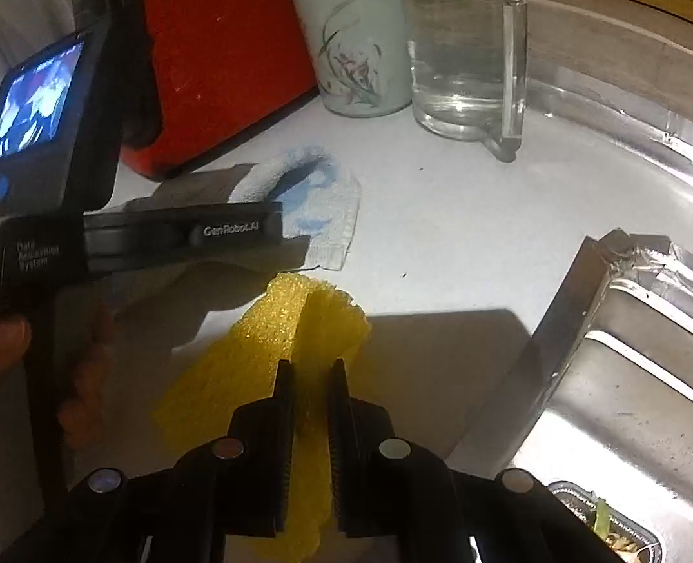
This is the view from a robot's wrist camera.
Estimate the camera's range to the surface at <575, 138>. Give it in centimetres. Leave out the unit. 24.7
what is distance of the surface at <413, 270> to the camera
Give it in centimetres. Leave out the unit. 20.0
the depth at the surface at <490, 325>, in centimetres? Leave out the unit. 17.3
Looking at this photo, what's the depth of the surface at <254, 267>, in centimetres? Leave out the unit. 21.6
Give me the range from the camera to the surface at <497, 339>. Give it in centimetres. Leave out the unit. 16.9
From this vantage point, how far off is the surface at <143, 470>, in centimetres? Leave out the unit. 15.0
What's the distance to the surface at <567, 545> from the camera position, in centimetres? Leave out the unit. 5.1
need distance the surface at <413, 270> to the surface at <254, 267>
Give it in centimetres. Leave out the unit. 8.6
